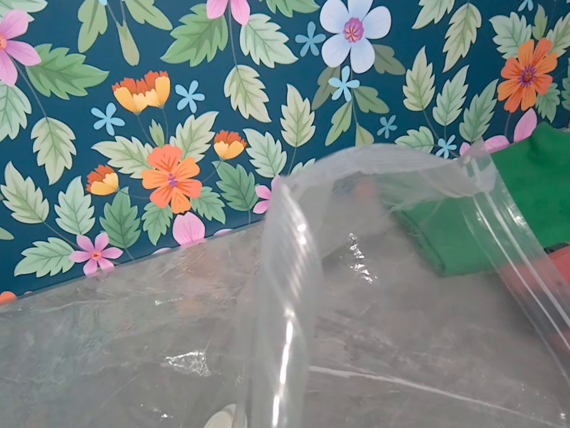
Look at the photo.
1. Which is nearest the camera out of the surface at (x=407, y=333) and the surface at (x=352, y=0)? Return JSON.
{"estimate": "surface at (x=407, y=333)"}
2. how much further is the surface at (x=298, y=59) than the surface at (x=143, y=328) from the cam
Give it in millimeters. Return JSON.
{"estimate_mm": 73}
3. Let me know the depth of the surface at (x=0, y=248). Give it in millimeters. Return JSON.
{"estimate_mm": 449}
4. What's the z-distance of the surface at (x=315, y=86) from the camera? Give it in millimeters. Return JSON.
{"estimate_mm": 466}
